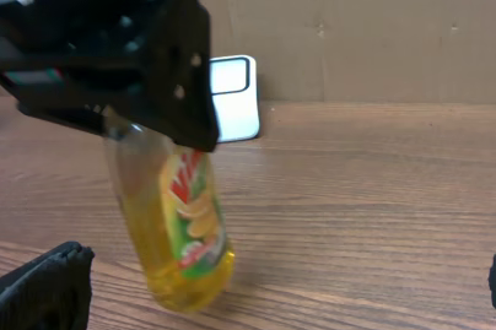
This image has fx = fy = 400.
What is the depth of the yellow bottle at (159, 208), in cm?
21.5
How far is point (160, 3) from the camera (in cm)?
15.4
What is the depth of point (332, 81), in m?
0.642
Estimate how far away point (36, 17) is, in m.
0.137
